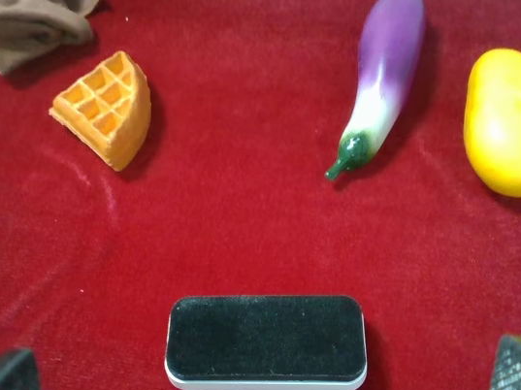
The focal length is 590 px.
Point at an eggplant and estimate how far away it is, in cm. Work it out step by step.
Position in the image: (382, 79)
Endpoints: (357, 85), (407, 98)
Size in the image = √((407 - 357)² + (98 - 85)²) = 52 px
Real size ≈ 4.0 cm
Distance = focal length · real size / size in the image = 590 · 4.0 / 52 = 45.4 cm
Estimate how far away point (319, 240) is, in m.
0.439
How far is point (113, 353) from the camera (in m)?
0.410
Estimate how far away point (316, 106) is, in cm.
50.1
